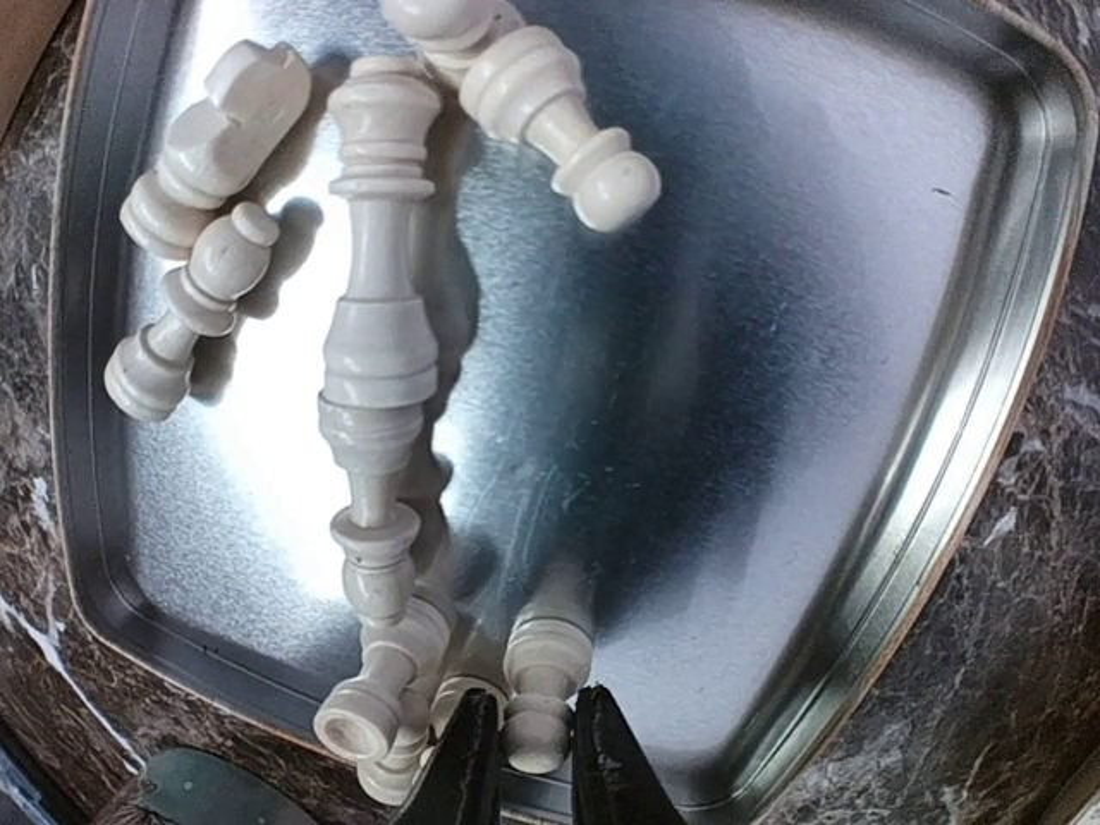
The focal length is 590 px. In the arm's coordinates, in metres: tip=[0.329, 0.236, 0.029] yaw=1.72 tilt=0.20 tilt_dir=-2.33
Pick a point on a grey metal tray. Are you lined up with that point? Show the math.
Grey metal tray: pixel (734, 404)
Spot straight below the gripper: (546, 659)
Gap right in the picture ≈ 0.030 m
Gap up in the picture ≈ 0.053 m
Picture right, in the arm's axes = (cos(yaw), sin(yaw)) = (cos(1.72), sin(1.72)) = (-0.149, 0.989)
Picture up, in the arm's axes = (-sin(yaw), cos(yaw)) = (-0.989, -0.149)
Move = gap right * picture right + gap up * picture up = 0.030 * (-0.149, 0.989) + 0.053 * (-0.989, -0.149) = (-0.057, 0.022) m
Goal = tip + move = (0.329, 0.236) + (-0.057, 0.022) = (0.272, 0.258) m
Length of the move = sqrt((-0.057)^2 + 0.022^2) = 0.061 m
Lined up (within 0.02 m)? 0.061 >= 0.02, so no
